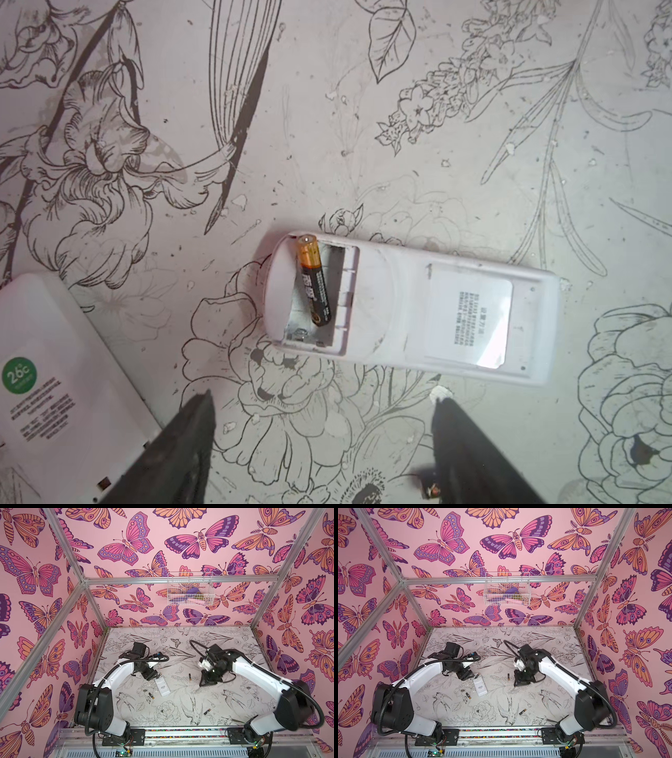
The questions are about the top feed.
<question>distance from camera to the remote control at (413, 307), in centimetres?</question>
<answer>17.2 centimetres.</answer>
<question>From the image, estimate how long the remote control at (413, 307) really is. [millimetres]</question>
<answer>148 millimetres.</answer>
